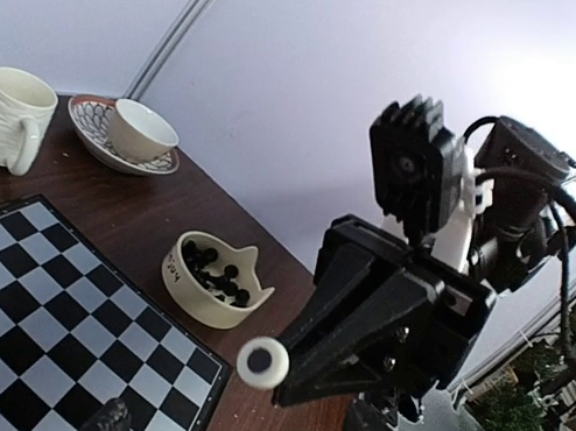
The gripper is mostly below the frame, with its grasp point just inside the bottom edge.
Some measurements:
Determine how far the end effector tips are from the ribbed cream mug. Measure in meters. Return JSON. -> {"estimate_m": 0.400}
